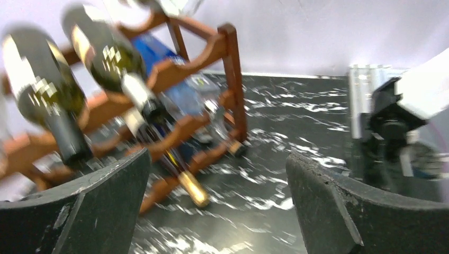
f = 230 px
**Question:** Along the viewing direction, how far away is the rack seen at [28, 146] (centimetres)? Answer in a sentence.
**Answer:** The rack seen at [28, 146] appears at a camera distance of 25.4 centimetres.

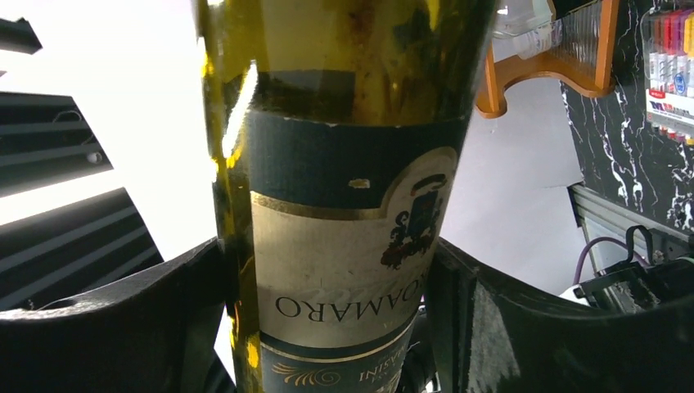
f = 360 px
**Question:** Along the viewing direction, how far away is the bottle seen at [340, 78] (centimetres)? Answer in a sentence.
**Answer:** The bottle seen at [340, 78] appears at a camera distance of 7.3 centimetres.

